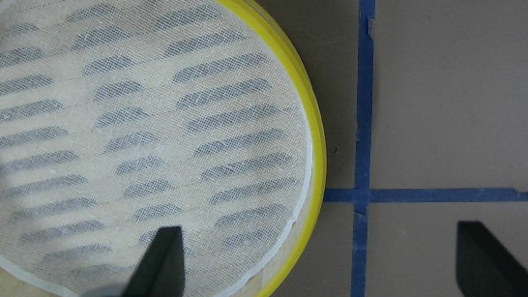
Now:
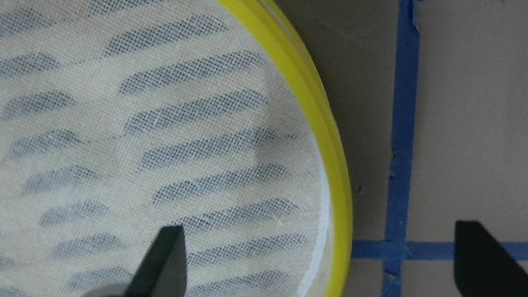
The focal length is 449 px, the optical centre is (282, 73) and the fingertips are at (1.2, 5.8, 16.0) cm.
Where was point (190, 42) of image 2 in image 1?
[221, 47]
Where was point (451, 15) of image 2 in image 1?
[394, 28]
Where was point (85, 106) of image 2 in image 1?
[150, 91]
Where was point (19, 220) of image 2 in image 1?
[102, 170]
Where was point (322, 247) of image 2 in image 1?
[308, 184]
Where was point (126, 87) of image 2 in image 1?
[178, 77]
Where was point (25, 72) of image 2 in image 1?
[111, 68]
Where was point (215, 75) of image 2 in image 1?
[236, 69]
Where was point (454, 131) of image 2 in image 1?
[400, 108]
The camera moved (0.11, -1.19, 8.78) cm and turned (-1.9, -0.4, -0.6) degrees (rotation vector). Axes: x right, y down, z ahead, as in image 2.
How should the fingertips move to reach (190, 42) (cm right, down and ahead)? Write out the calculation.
Match in image 1: (221, 47)
Lens distortion: small
Without the rotation = (221, 47) rotated by (1.9, 0.4, 0.6) degrees = (224, 31)
Shift in x = 224 − 190 = 34 px
Pixels from centre = 224 − 282 = -58 px
Depth = (focal length × move right − pixels from centre × move ahead) ÷ shift = (449 × 0.11 − (-58) × 8.78) ÷ 34 = (49.39 − (-509.24)) ÷ 34 = 558.63 ÷ 34 = 16.4 cm
Right of the camera = (x − centre x) × depth ÷ focal length = (190 − 282) × 16.4 ÷ 449 = -3.4 cm
Down from the camera = (y − centre y) × depth ÷ focal length = (42 − 73) × 16.4 ÷ 449 = -1.1 cm
Offset = (right, down, depth) − fingertips = (-3.4, -1.1, 16.4) − (1.2, 5.8, 16.0) = (-4.6, -6.9, 0.4) cm
Would the fingertips close on that exact spot? no
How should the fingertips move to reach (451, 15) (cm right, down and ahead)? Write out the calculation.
Match in image 1: (394, 28)
Lens distortion: small
Without the rotation = (394, 28) rotated by (1.9, 0.4, 0.6) degrees = (398, 14)
Shift in x = 398 − 451 = -53 px
Pixels from centre = 398 − 282 = 116 px
Depth = (focal length × move right − pixels from centre × move ahead) ÷ shift = (449 × 0.11 − 116 × 8.78) ÷ (-53) = (49.39 − 1018.48) ÷ (-53) = -969.09 ÷ (-53) = 18.3 cm
Right of the camera = (x − centre x) × depth ÷ focal length = (451 − 282) × 18.3 ÷ 449 = 6.9 cm
Down from the camera = (y − centre y) × depth ÷ focal length = (15 − 73) × 18.3 ÷ 449 = -2.4 cm
Offset = (right, down, depth) − fingertips = (6.9, -2.4, 18.3) − (1.2, 5.8, 16.0) = (5.7, -8.2, 2.3) cm
Would the fingertips close on that exact spot? no
